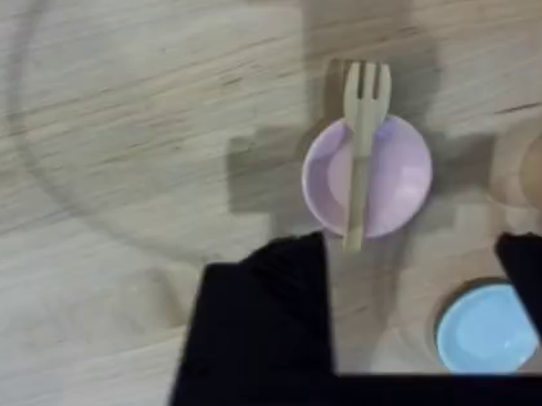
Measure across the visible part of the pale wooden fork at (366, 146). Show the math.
Actual span ≈ 9.4 cm
Edges: (366, 216), (368, 62)
Span in the image = sqrt((368 - 366)^2 + (216 - 62)^2) = 154 px
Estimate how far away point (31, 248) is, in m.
0.28
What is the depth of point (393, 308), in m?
0.33
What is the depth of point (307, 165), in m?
0.28
